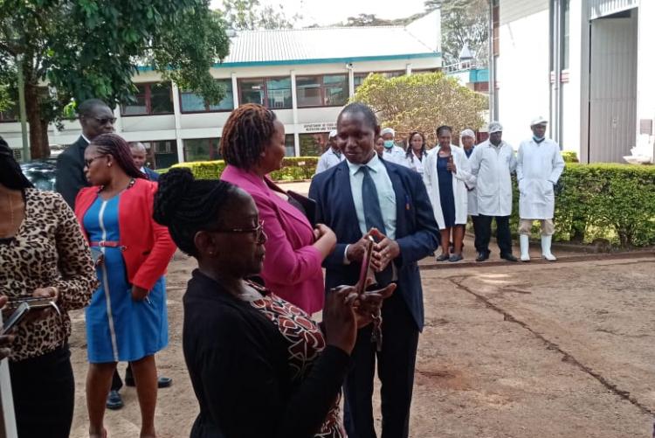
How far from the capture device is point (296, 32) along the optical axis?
36.7m

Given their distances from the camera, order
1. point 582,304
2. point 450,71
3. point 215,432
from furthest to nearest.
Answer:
point 450,71
point 582,304
point 215,432

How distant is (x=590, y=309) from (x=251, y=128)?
512 cm

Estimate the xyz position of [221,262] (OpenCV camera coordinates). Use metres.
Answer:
(-0.30, 0.12, 1.83)

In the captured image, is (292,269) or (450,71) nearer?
(292,269)

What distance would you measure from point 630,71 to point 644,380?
1291 centimetres

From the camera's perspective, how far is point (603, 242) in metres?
9.54

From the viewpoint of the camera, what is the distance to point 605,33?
50.2 ft

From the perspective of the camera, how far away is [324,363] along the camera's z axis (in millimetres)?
1723

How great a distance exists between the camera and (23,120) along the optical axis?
51.1 ft

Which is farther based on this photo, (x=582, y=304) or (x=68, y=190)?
(x=582, y=304)

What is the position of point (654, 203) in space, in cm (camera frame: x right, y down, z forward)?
(475, -23, 927)

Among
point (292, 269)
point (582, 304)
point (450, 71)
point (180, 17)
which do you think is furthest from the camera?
point (450, 71)

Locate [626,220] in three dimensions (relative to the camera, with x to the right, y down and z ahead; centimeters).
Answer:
(442, 3, 944)

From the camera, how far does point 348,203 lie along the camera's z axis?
335 centimetres

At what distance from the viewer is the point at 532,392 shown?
15.0 feet

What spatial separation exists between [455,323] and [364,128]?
3540mm

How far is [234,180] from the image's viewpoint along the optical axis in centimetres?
268

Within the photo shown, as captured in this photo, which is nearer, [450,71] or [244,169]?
[244,169]

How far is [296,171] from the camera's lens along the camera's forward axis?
1107 inches

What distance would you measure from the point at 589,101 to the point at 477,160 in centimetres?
759

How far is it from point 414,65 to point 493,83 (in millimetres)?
10491

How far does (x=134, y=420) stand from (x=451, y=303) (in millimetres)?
3861
